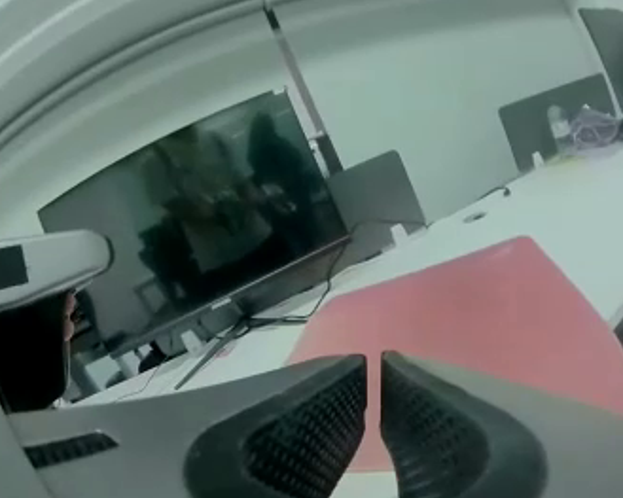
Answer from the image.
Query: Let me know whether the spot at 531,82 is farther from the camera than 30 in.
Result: Yes
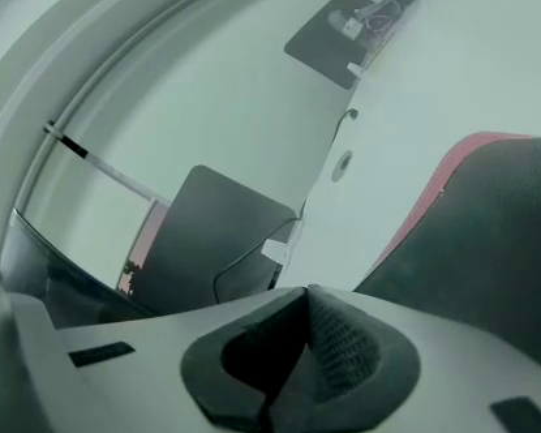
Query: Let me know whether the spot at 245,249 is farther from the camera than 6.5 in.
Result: Yes
